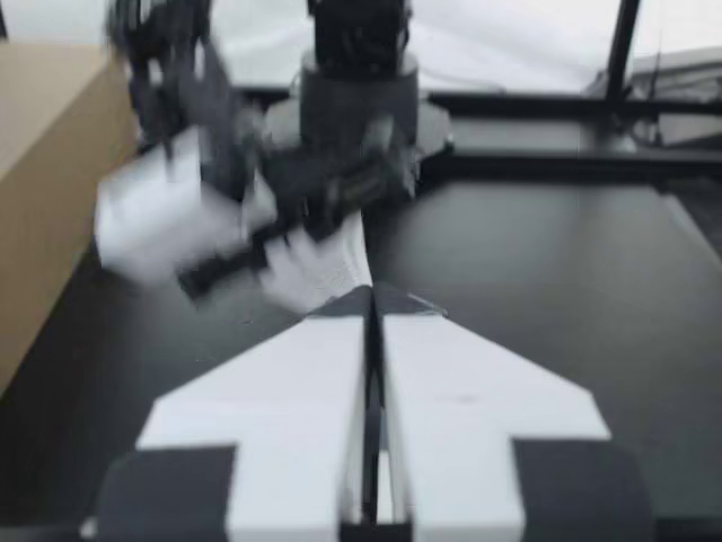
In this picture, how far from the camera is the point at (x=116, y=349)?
19.8 in
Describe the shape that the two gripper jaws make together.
Together they taper to a point, like an arrowhead.
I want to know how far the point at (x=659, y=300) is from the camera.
22.3 in
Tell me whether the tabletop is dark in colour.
Yes, it is dark.
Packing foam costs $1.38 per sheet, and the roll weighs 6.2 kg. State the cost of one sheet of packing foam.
One sheet of packing foam costs $1.38.
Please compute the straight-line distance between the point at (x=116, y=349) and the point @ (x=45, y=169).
5.5 in
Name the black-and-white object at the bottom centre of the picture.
It is the gripper, with its two jaws meeting at the tip.
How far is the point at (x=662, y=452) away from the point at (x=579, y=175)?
14.3 in
